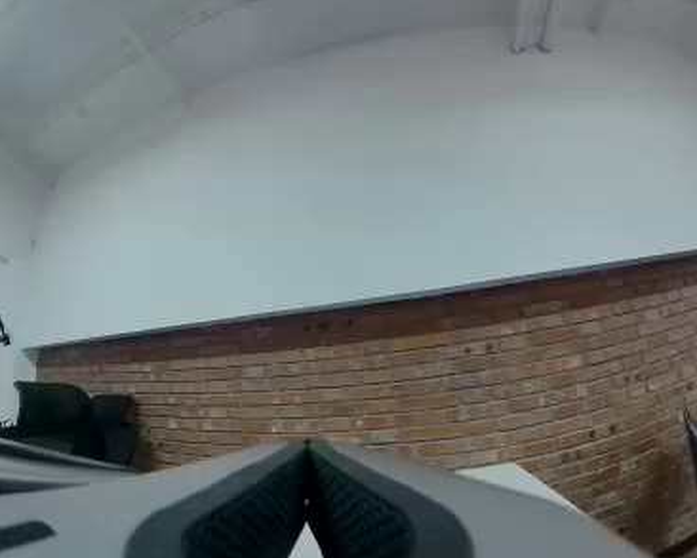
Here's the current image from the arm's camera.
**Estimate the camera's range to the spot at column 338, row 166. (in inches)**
Approx. 51.5 inches.

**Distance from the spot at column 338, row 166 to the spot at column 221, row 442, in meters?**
Approx. 1.387 meters.

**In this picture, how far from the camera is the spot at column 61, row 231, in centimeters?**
Approx. 165.9 centimeters.

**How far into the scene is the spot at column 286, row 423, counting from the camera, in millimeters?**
Approx. 1098 millimeters.

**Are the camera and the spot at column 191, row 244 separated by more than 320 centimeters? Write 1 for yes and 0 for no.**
0

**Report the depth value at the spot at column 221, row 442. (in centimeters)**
Approx. 110.1 centimeters.

